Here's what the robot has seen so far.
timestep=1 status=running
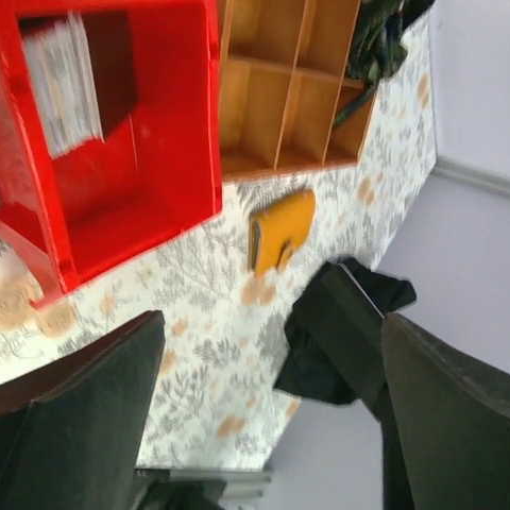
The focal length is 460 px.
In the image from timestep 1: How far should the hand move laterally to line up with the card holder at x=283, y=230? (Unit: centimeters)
0.6 right
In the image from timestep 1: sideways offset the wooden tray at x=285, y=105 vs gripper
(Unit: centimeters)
0.7 right
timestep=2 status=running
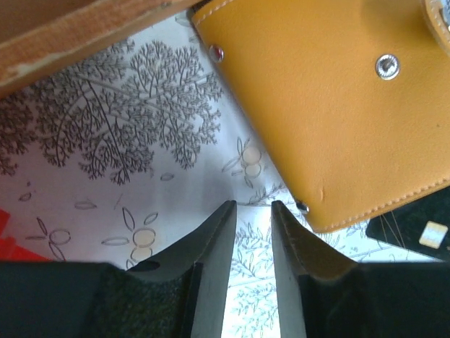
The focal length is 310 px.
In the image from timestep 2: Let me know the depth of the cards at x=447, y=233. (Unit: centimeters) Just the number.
13.1
